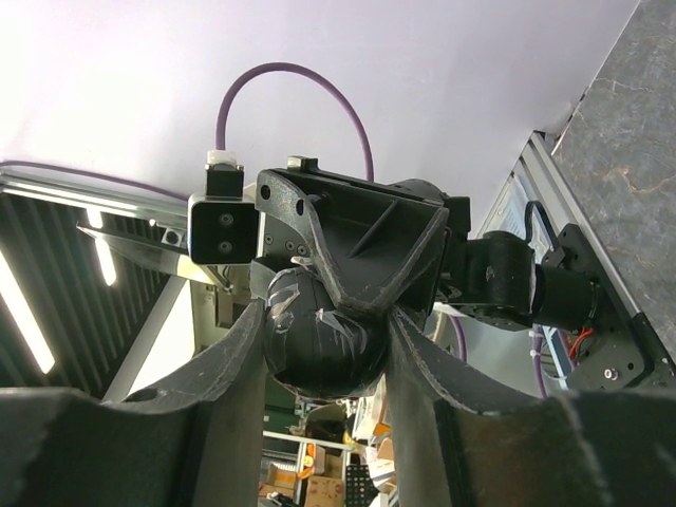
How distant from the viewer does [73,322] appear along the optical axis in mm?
3468

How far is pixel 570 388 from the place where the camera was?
1.396ft

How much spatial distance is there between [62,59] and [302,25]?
0.368 m

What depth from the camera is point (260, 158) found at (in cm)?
71.1

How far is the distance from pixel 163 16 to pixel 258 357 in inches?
24.66

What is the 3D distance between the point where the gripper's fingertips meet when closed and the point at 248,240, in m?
0.125

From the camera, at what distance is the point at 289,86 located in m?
0.622

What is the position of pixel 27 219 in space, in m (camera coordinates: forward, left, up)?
(2.852, 2.151, 0.246)

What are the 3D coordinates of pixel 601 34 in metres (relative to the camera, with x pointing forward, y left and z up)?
(0.535, -0.348, 0.288)

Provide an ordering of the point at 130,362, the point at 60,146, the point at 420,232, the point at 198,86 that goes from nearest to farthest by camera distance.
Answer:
the point at 420,232, the point at 198,86, the point at 60,146, the point at 130,362

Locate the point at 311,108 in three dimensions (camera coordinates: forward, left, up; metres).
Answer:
(0.642, 0.039, 0.228)

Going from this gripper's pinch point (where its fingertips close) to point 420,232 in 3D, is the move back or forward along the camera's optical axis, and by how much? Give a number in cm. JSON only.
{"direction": "forward", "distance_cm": 3.2}

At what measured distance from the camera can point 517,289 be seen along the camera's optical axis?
0.378m

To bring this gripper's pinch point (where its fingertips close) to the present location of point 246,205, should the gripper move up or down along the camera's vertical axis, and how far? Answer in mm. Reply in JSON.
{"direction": "up", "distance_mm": 51}

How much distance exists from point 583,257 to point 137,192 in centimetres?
72.2

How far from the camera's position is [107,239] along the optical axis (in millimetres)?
767

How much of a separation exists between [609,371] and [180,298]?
4430 mm

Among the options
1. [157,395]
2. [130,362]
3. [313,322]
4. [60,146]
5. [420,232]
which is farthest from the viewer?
[130,362]

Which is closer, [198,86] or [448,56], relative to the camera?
[448,56]

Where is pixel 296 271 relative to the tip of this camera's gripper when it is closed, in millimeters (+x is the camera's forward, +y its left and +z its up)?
(3, 13, 14)

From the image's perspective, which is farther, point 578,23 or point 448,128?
point 448,128

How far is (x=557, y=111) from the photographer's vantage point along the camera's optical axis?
0.607 meters

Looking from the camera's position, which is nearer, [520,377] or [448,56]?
[520,377]

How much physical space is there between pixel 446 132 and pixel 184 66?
1.343ft

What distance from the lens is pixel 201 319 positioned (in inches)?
179.66

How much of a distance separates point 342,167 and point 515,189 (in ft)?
0.933

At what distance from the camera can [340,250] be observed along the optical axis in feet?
0.537
